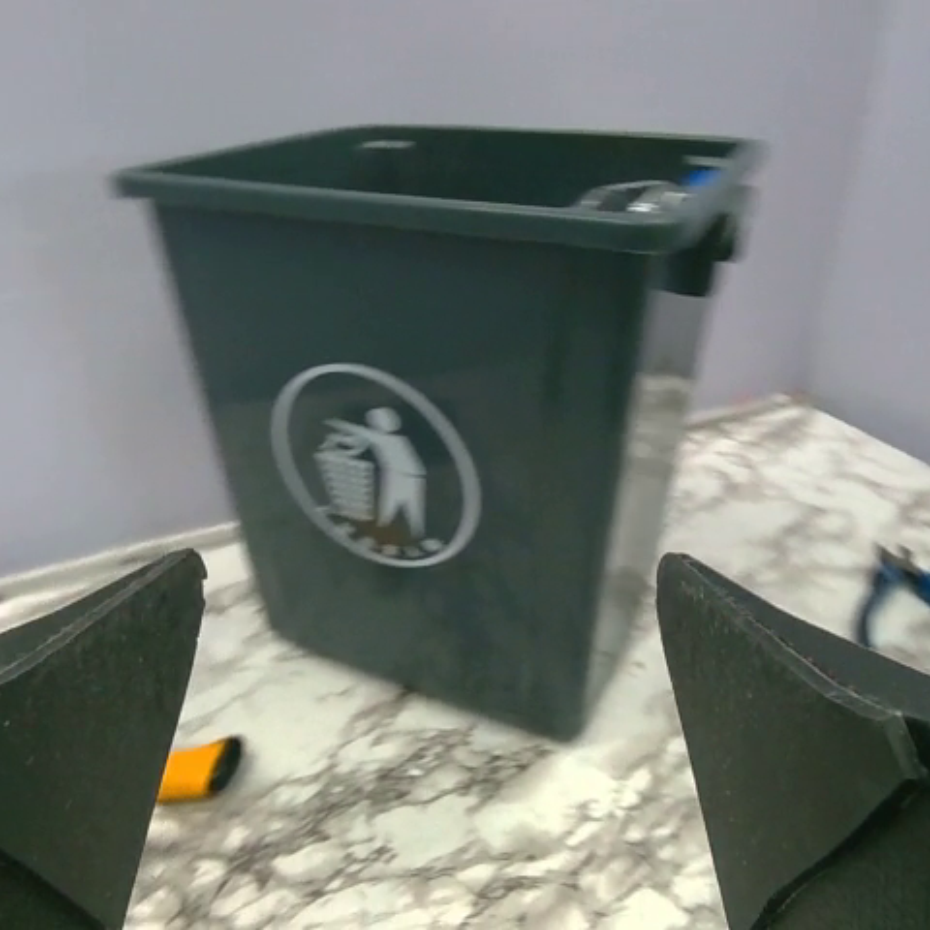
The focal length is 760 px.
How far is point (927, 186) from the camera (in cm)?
78.2
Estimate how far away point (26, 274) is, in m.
0.576
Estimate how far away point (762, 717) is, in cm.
9.8
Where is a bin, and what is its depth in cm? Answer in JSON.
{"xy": [446, 320], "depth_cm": 35.6}
